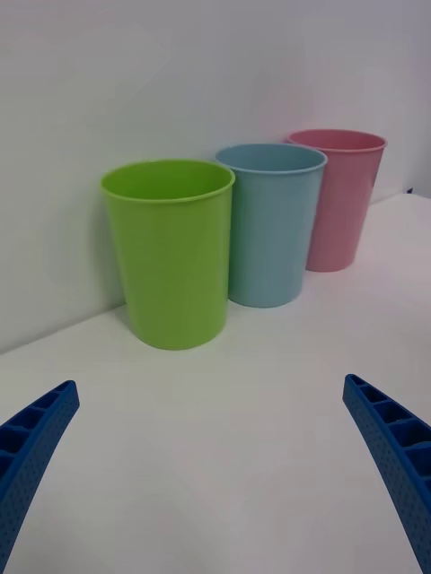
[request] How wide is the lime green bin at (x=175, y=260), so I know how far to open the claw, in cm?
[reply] roughly 14 cm
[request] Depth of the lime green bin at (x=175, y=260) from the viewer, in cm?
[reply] The depth is 42 cm.
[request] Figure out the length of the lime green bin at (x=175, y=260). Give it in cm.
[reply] 27 cm, roughly.
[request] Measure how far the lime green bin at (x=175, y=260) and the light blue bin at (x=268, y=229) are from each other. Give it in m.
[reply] That's roughly 0.15 m.
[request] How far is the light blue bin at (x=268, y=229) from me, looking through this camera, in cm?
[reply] Roughly 50 cm from the viewpoint.
